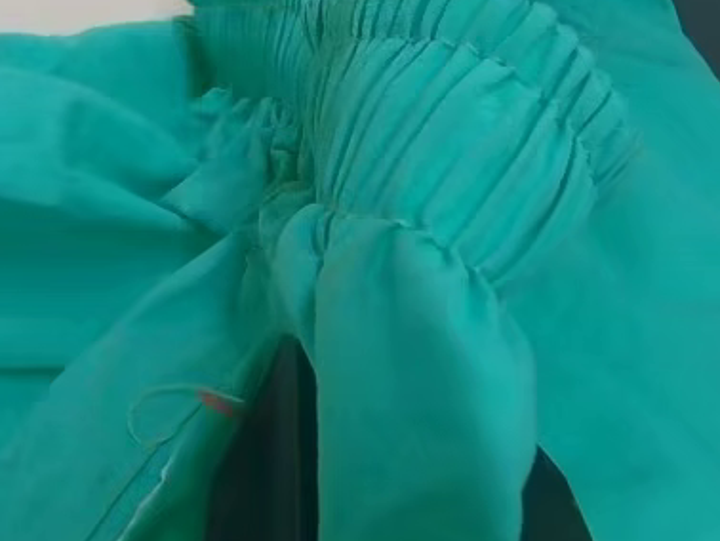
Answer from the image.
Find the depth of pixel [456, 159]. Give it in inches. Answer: 2.7 inches.
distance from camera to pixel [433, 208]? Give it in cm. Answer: It's roughly 6.9 centimeters from the lens.
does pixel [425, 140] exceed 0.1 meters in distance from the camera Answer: no
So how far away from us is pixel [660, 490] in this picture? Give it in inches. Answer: 4.3 inches.
